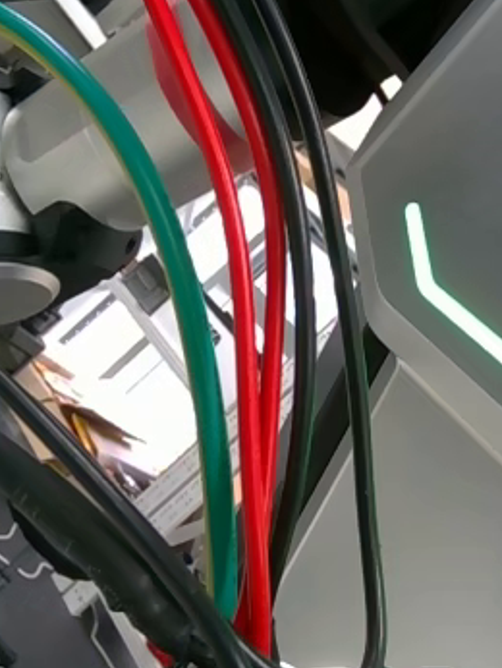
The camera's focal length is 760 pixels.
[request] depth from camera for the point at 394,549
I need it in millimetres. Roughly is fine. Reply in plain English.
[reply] The point at 394,549 has a depth from the camera of 175mm.
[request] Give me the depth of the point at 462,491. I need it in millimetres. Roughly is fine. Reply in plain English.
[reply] Looking through the camera, the point at 462,491 is about 166mm away.
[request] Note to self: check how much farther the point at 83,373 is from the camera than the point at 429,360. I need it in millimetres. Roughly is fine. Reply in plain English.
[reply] The depth offset of the point at 83,373 relative to the point at 429,360 is 3165mm.
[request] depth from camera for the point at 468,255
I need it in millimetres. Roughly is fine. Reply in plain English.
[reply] From the viewpoint of this photo, the point at 468,255 is 165mm away.
